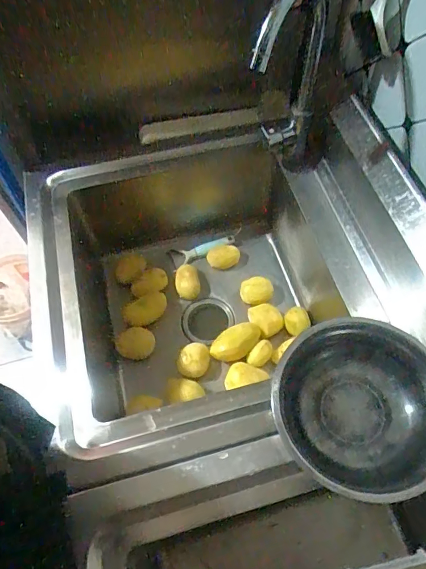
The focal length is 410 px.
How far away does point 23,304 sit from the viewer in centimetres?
134.2

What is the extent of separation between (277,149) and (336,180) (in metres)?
0.150

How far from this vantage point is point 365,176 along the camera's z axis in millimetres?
656

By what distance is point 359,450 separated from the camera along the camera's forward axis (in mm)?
514

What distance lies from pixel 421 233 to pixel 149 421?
1.542 feet

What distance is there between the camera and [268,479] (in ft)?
1.696

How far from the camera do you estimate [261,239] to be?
0.960 metres

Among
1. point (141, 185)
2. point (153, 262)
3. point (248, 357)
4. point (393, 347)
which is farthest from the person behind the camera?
point (153, 262)

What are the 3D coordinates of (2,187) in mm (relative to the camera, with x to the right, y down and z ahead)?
(-462, -212, 953)

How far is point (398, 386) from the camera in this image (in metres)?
0.542

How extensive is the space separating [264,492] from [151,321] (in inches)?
17.85

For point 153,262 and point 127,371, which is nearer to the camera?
point 127,371

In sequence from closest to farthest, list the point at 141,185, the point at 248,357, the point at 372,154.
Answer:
the point at 372,154
the point at 248,357
the point at 141,185

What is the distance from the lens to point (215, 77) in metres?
0.759

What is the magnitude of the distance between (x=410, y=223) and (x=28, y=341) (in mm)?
1359

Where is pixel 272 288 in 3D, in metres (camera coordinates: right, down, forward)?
(0.129, 0.010, 0.897)

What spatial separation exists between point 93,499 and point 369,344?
411 mm

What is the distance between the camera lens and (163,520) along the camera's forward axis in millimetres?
499

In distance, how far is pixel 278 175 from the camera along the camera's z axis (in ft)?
2.904

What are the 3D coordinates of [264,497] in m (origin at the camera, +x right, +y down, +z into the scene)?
(0.065, 0.270, 0.510)

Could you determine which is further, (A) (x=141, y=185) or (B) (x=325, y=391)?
(A) (x=141, y=185)

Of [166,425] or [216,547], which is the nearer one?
[166,425]

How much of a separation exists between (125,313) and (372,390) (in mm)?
526
